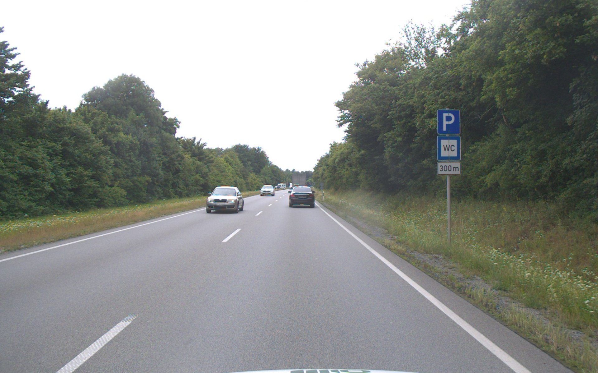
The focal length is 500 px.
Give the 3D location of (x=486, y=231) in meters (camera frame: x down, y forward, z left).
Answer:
(1.45, 15.91, -5.77)

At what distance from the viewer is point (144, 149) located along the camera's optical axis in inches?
1982

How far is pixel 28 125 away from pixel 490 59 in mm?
31590

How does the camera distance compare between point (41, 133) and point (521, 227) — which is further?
point (41, 133)

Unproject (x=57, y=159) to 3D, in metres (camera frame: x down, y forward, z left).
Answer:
(-1.56, 34.21, 16.76)

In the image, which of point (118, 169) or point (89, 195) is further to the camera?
point (118, 169)

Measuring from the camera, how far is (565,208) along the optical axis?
1314cm

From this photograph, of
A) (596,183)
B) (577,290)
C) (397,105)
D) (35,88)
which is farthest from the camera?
(35,88)

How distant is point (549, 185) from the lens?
14929mm

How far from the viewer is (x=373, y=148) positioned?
37347mm

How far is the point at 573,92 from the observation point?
1393cm

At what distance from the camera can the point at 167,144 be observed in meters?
63.2

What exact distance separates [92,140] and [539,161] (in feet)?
112

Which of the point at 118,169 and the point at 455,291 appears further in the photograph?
the point at 118,169

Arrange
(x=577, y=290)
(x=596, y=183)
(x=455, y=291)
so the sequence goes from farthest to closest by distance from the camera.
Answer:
(x=596, y=183) → (x=455, y=291) → (x=577, y=290)

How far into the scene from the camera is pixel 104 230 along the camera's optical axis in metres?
16.9

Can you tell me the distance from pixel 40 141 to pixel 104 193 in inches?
277

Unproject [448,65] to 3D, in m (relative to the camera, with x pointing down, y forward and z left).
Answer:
(-4.88, 21.71, -6.26)

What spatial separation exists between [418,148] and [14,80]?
23756mm

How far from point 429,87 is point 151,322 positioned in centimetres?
1921

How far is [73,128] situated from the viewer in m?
36.3

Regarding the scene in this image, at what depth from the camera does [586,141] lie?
11.4 m

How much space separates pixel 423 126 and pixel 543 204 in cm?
1155
